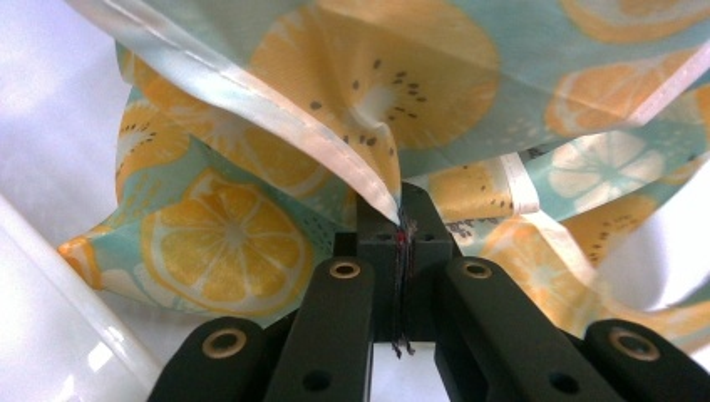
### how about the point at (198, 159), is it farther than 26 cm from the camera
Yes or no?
no

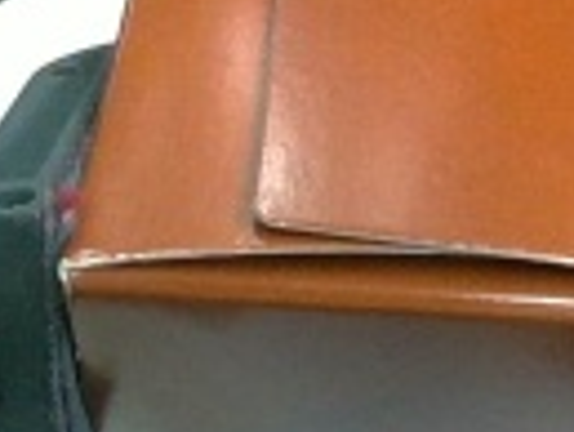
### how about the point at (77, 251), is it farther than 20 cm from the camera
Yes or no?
no

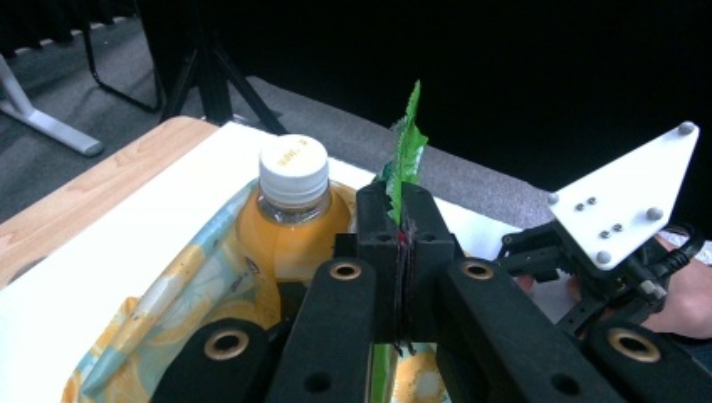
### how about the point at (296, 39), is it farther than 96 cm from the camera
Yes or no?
yes

